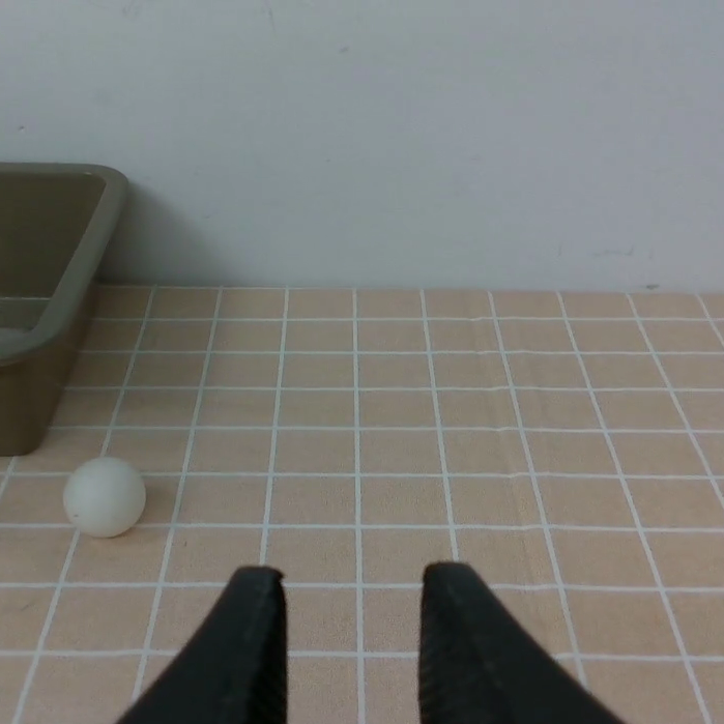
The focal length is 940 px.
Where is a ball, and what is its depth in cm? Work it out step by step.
Location: (103, 488)
Edge pixels: (63, 497), (145, 497)
Apparent size = 145 - 63 = 82 px
True size: about 4.0 cm
Depth = focal length * true size / apparent size = 940 * 4.0 / 82 = 45.9 cm
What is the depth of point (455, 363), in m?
0.607
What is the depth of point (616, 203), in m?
0.637
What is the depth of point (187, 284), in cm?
69.5
